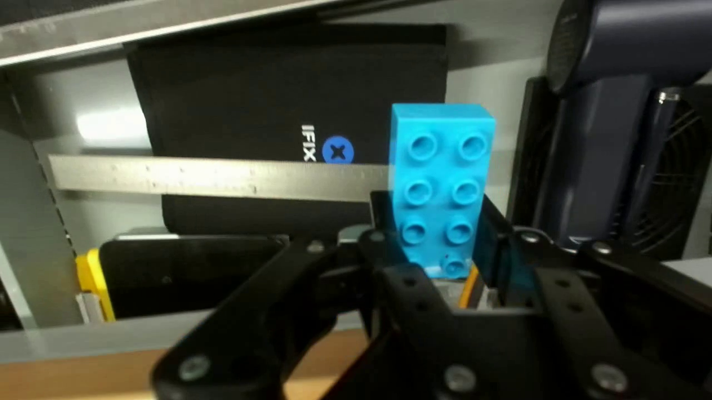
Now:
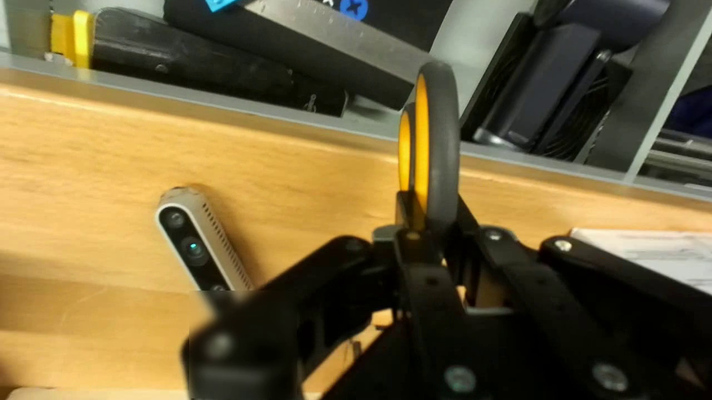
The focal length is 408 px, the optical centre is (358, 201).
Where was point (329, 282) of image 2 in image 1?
on the gripper
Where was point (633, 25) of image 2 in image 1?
[695, 46]
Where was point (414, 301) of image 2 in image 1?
on the gripper
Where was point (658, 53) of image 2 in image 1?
out of view
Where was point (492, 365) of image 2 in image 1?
on the gripper
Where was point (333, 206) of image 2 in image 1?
out of view
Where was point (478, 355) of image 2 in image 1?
on the gripper
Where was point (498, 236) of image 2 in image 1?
on the gripper
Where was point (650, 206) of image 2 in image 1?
out of view
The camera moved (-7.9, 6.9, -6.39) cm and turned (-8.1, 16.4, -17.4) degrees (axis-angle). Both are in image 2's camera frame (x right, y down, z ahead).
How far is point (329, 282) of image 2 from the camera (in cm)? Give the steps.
Match in image 1: it moves with the camera, so can't triangulate
Depth by eye ≈ 10.2 cm
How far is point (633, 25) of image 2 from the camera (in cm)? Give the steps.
Match in image 1: (695, 46)
Lens distortion: small
With the camera's turn undone = (695, 46) rotated by (8.1, -16.4, 17.4) degrees = (575, 91)
Disparity in y = 91 - 25 = 66 px
Pixels from centre = 91 - 201 = -110 px
Depth = (focal length · move down - pixels from centre · move ahead) / disparity = (408 · 6.9 - (-110) · (-6.39)) / 66 = (2815.2 - 702.9) / 66 = 2112.3 / 66 = 32.0 cm
